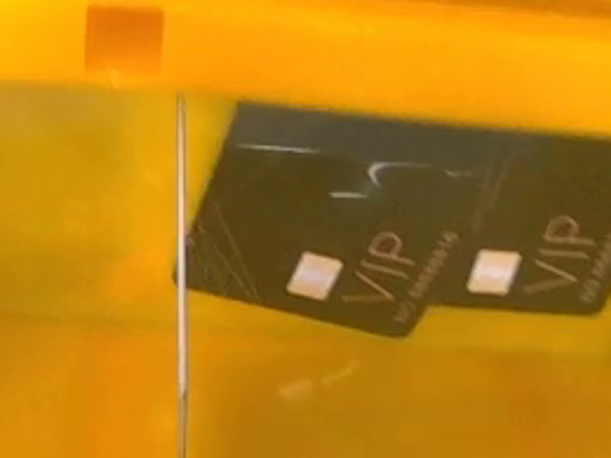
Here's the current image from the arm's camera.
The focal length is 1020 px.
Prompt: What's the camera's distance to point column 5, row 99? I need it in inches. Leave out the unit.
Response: 7.2

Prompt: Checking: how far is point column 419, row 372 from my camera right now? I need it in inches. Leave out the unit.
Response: 8.7

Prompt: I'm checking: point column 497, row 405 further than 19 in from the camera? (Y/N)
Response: N

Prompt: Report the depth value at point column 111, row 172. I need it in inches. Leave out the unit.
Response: 7.6

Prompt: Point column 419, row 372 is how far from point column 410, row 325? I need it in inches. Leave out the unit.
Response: 0.4

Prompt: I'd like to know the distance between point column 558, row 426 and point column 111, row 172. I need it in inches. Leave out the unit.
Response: 4.2

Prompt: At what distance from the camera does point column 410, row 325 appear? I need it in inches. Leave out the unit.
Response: 8.7

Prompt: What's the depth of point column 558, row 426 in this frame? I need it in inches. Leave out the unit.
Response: 8.5

